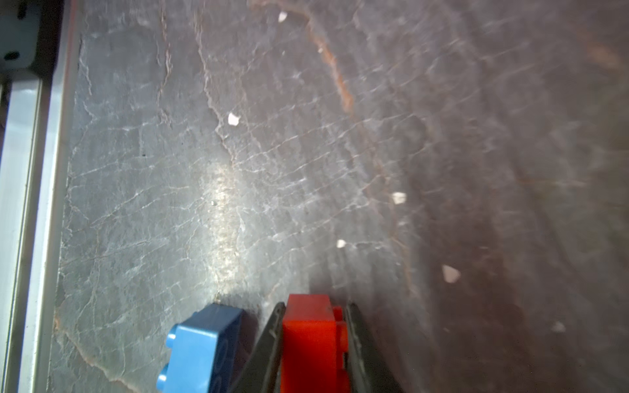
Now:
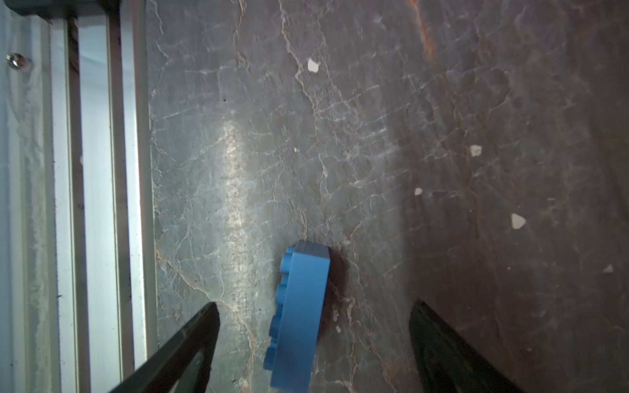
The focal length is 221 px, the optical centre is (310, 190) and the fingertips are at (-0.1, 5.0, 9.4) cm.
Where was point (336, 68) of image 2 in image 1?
[256, 121]
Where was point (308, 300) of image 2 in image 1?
[190, 386]
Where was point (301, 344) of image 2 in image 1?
out of view
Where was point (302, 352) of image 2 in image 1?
out of view
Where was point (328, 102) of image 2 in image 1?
[247, 154]
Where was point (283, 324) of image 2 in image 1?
out of view
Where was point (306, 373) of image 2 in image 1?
out of view
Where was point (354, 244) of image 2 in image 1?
[272, 305]
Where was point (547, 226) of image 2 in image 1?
[484, 279]
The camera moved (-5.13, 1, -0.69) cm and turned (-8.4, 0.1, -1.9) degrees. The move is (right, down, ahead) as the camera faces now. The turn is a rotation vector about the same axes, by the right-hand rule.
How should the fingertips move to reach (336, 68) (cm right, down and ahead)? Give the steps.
Match in image 1: (256, 121)
Lens distortion: small
Without the rotation = (256, 121) rotated by (8.4, -0.1, 1.9) degrees = (255, 81)
Parallax in x = 255 − 336 = -81 px
Pixels from centre = 255 − 310 = -55 px
Depth = (focal length × move right − pixels from centre × move ahead) ÷ parallax = (221 × (-5.13) − (-55) × (-0.69)) ÷ (-81) = (-1133.73 − 37.95) ÷ (-81) = -1171.68 ÷ (-81) = 14.5 cm
Right of the camera ≈ 1.7 cm
Down from the camera ≈ -7.5 cm
From the fingertips = (right, down, depth) − fingertips = (1.7, -7.5, 14.5) − (-0.1, 5.0, 9.4) = (1.8, -12.5, 5.1) cm
Would closing now pinch that exact spot? no
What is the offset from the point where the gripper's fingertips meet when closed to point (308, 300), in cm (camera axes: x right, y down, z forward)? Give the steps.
Match in image 1: (190, 386)
Lens distortion: small
Without the rotation = (190, 386) rotated by (8.4, -0.1, 1.9) degrees = (197, 331)
Parallax in x = 197 − 308 = -111 px
Pixels from centre = 197 − 310 = -113 px
Depth = (focal length × move right − pixels from centre × move ahead) ÷ parallax = (221 × (-5.13) − (-113) × (-0.69)) ÷ (-111) = (-1133.73 − 77.97) ÷ (-111) = -1211.7 ÷ (-111) = 10.9 cm
Right of the camera ≈ -0.1 cm
Down from the camera ≈ 5.1 cm
From the fingertips = (right, down, depth) − fingertips = (-0.1, 5.1, 10.9) − (-0.1, 5.0, 9.4) = (0.0, 0.1, 1.5) cm
Would closing now pinch that exact spot? maybe
